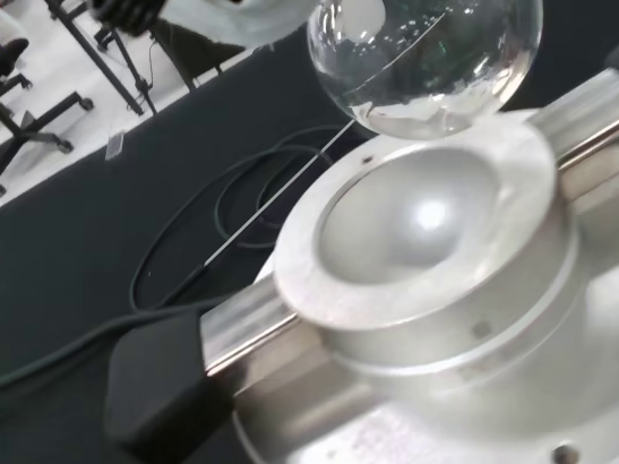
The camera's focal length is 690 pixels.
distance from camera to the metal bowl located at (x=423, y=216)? 7.3 in
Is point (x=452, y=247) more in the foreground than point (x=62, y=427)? yes
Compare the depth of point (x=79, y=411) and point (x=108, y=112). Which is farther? point (x=108, y=112)
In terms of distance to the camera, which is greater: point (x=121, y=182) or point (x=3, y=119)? point (x=3, y=119)
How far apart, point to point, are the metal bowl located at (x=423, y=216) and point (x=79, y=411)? 12.0 in
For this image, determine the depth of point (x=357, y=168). 8.2 in
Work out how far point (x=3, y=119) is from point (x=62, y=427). 151.3 in
